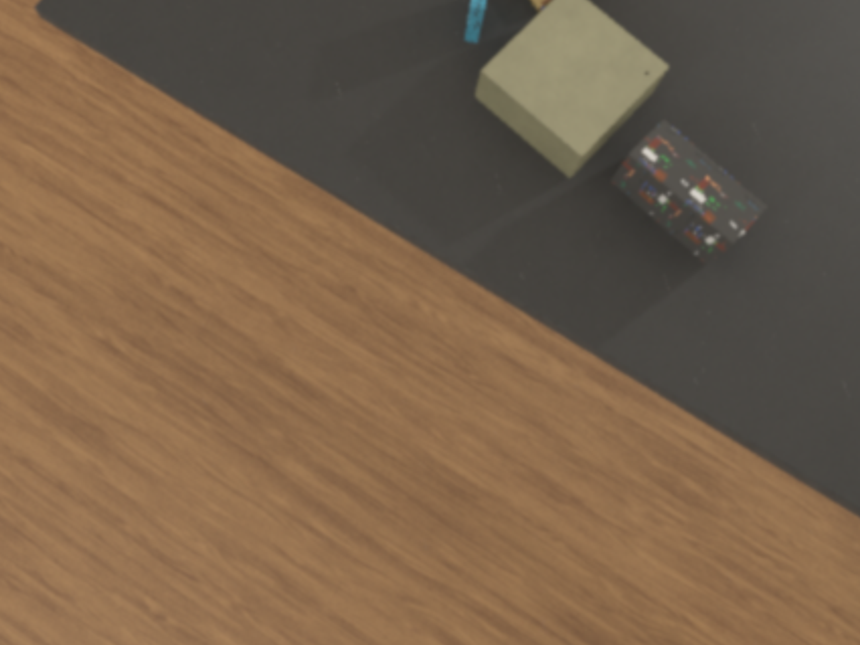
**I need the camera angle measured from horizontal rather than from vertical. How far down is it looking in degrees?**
78

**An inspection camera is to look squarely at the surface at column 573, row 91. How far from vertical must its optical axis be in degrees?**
0

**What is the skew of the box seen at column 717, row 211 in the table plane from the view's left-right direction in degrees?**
44

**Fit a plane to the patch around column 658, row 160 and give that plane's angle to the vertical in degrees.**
89

